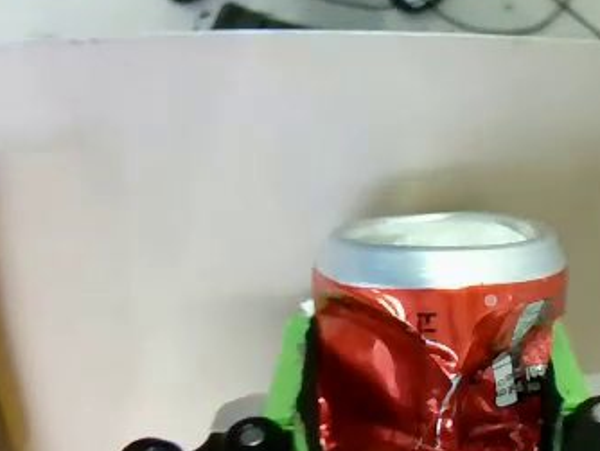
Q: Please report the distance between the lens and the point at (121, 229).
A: Around 17.8cm
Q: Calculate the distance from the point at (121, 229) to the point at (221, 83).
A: Around 5.0cm
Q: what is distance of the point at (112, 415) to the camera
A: Around 19.8cm
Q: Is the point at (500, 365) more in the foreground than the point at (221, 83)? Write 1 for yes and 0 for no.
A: 1
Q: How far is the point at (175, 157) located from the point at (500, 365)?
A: Around 9.7cm
